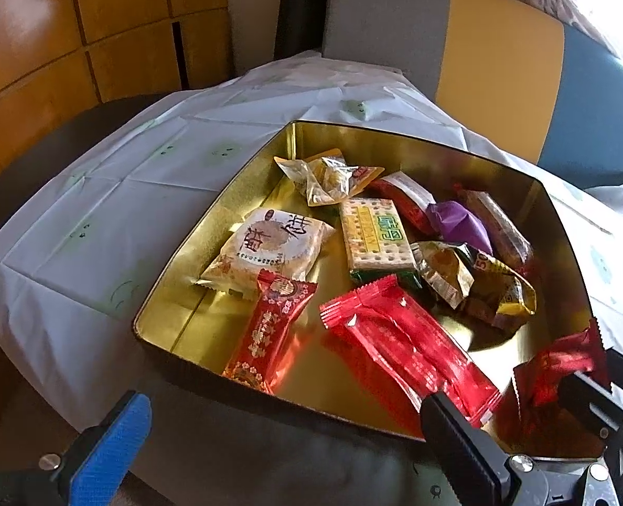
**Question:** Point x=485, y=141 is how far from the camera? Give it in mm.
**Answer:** 420 mm

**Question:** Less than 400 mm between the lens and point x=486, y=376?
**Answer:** yes

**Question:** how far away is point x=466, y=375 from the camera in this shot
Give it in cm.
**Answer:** 16.1 cm

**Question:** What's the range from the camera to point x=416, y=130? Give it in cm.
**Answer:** 42.5 cm

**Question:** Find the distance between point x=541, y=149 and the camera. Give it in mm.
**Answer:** 784 mm

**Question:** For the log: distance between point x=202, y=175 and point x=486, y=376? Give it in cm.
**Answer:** 32.4 cm

